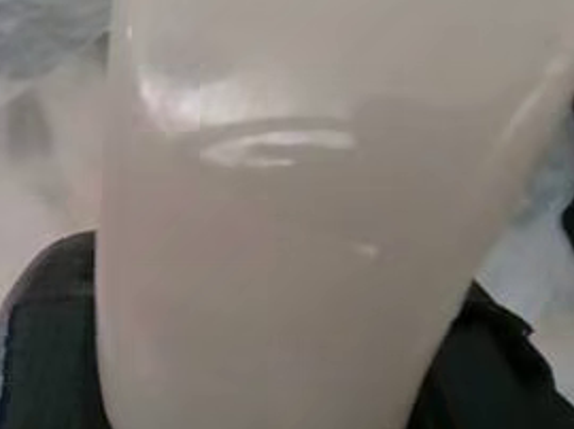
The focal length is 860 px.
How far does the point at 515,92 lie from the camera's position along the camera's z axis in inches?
3.34

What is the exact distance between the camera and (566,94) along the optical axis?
9.0 cm

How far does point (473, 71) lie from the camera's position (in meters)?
0.08

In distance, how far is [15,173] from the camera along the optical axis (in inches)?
43.08

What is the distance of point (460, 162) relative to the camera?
0.285ft

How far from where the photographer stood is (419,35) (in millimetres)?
82

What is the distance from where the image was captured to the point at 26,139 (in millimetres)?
1134

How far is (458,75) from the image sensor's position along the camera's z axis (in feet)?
0.27
